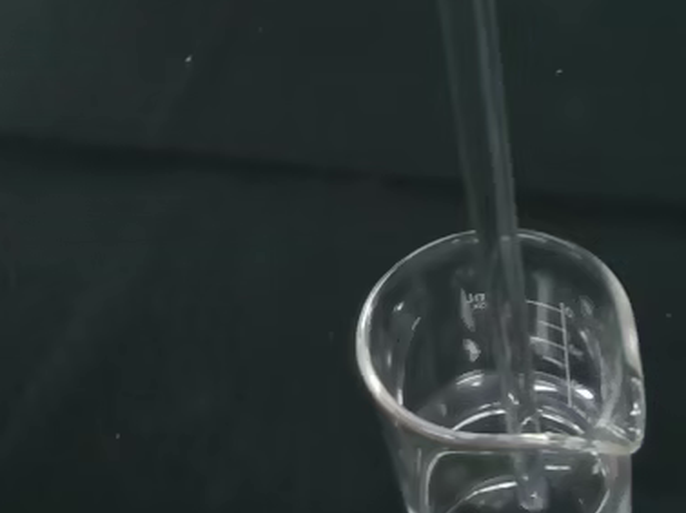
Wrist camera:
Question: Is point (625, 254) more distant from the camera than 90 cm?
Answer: Nope

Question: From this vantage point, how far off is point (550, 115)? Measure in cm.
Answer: Roughly 46.7 cm from the viewpoint.

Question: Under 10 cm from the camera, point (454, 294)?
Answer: Nope

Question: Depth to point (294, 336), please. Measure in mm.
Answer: It's about 413 mm away.

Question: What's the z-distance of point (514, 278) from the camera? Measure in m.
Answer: The depth is 0.308 m.

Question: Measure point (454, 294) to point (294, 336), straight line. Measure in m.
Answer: roughly 0.115 m

